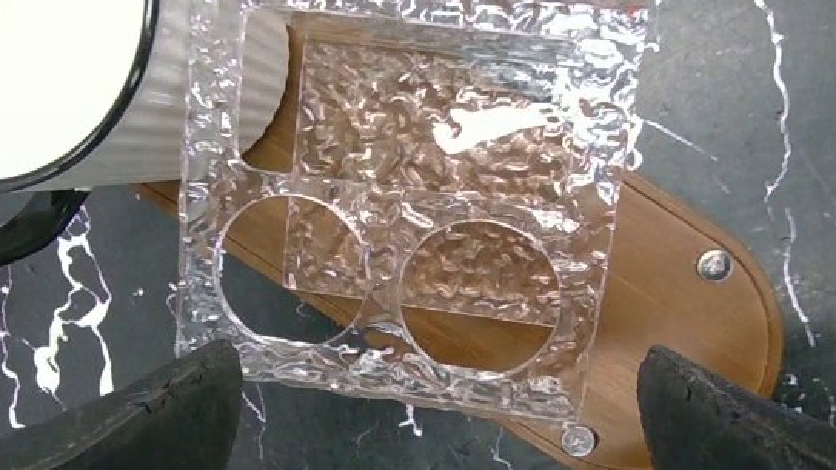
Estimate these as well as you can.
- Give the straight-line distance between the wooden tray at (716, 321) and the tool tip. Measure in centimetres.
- Approximately 12.4 cm
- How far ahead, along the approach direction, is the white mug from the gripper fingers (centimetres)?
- Approximately 5.1 cm
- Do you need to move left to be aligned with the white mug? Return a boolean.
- True
